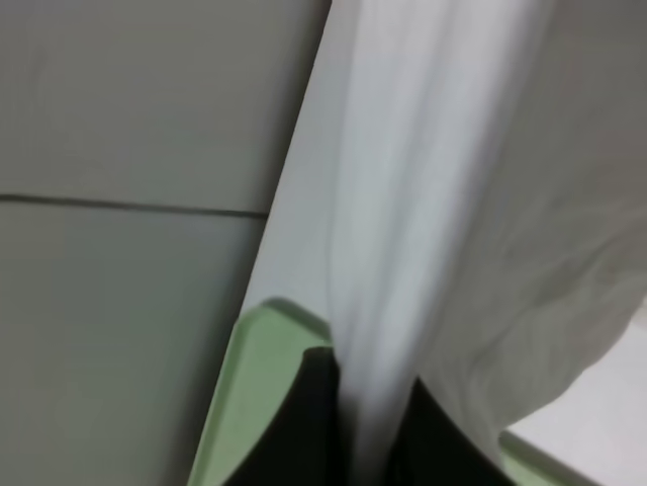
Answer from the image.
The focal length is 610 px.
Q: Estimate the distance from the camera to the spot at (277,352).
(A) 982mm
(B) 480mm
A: B
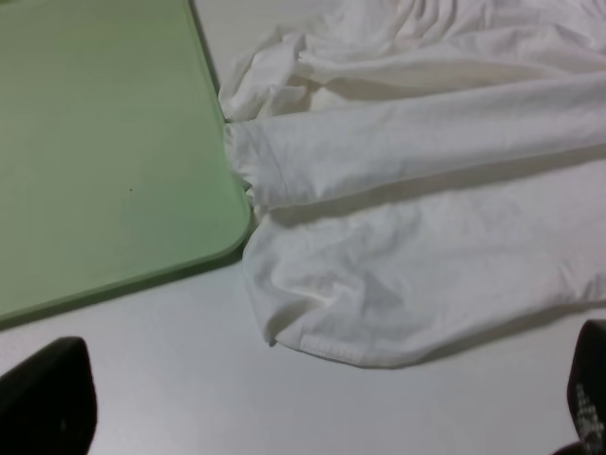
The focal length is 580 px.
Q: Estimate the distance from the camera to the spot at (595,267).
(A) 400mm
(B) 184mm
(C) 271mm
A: A
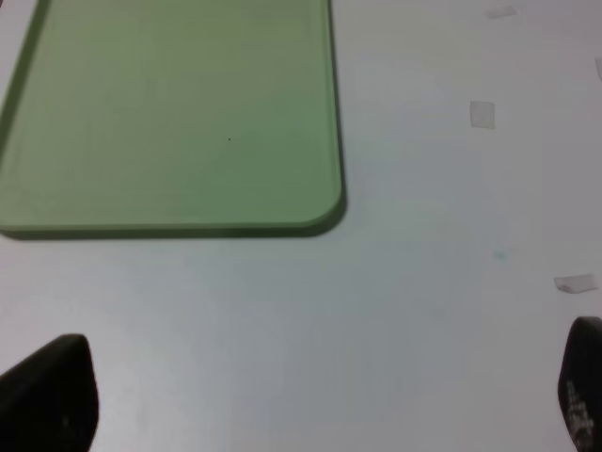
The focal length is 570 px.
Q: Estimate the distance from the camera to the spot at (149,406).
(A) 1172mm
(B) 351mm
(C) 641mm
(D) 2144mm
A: B
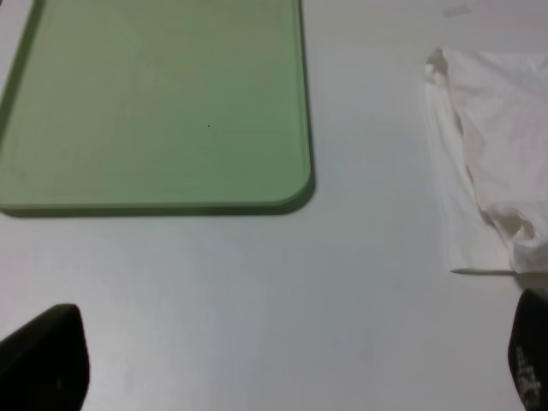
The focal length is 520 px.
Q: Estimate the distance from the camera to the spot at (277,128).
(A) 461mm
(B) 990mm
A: A
